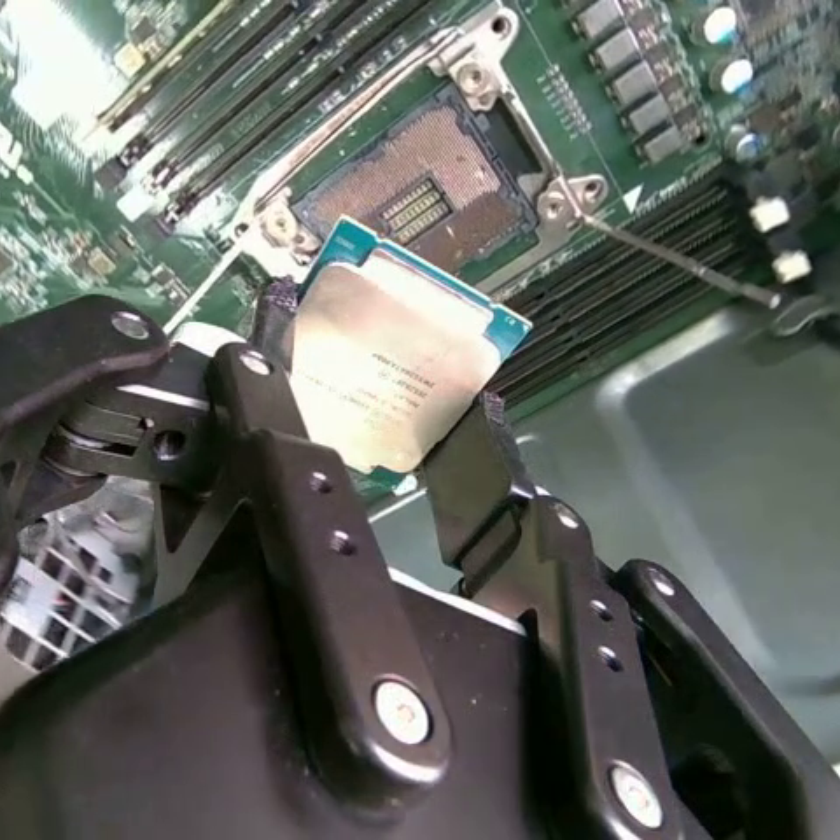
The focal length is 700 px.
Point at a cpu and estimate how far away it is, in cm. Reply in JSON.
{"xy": [408, 359], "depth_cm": 14.4}
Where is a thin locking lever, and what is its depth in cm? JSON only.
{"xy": [672, 258], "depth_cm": 22.1}
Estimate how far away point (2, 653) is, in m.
0.06
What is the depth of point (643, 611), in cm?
10.9
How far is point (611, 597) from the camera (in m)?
0.10
